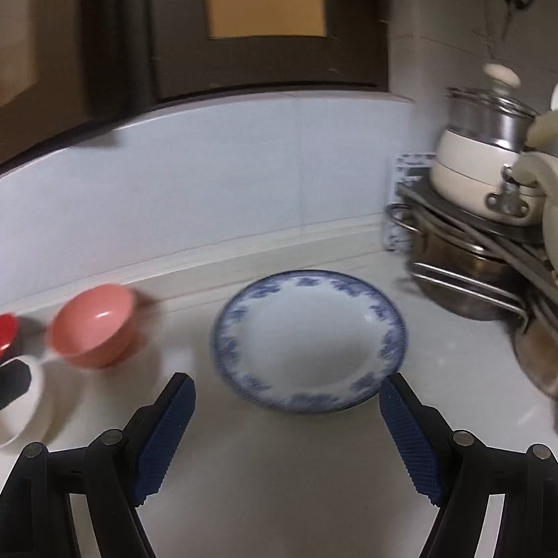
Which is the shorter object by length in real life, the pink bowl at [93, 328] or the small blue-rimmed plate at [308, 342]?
The pink bowl.
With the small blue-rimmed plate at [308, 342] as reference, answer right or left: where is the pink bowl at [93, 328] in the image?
Left.
